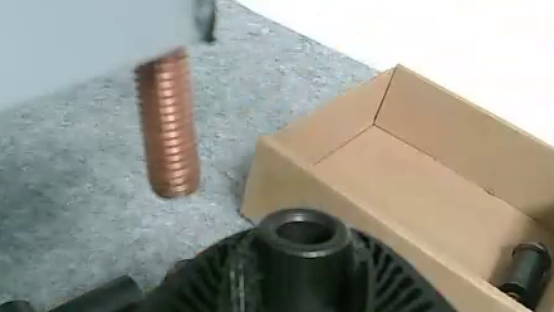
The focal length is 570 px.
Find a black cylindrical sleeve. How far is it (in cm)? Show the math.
Pixel: (294, 278)
Edge pixels: (259, 300), (338, 304)
Size in pixels = √((338 − 259)² + (304 − 300)²) = 79 px
Real size ≈ 1.6 cm
Distance from the camera = focal length × real size / size in pixels = 570 × 1.6 / 79 = 11.5 cm
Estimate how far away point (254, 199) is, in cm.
28.7
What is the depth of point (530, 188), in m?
0.358
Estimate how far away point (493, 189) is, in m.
0.373
